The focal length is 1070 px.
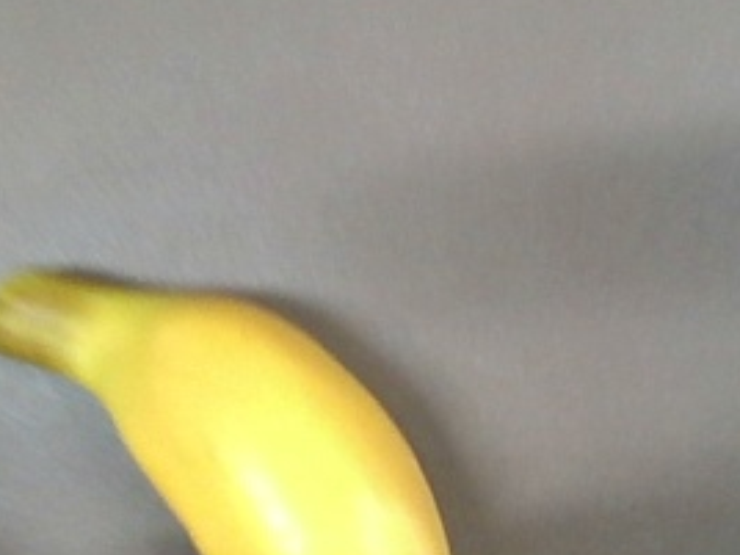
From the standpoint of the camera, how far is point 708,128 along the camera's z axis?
7.73 inches

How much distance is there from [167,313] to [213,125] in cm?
4.1

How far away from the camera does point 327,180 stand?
203mm

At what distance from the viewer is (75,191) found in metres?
0.206

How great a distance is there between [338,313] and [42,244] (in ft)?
0.192

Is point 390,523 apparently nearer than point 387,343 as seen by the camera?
Yes

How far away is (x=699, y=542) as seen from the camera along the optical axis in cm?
19.7

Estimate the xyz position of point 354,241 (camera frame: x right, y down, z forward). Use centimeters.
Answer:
(-0.3, -0.7, 20.2)

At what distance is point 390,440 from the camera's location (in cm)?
17.7

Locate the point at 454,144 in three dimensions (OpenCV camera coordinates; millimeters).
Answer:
(16, -25, 200)

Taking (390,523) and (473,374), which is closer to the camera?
(390,523)

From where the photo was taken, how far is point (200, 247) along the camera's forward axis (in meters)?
0.205

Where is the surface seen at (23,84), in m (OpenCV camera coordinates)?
(-0.066, -0.037, 0.207)

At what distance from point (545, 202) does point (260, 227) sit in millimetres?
54

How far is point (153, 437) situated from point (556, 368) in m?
0.074

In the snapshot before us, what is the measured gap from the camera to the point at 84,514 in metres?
0.206

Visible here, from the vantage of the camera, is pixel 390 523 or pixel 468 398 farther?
pixel 468 398

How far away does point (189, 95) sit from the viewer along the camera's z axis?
0.671ft

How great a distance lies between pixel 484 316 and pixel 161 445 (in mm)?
64

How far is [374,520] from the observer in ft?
0.552

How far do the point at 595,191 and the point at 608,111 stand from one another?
0.049 ft
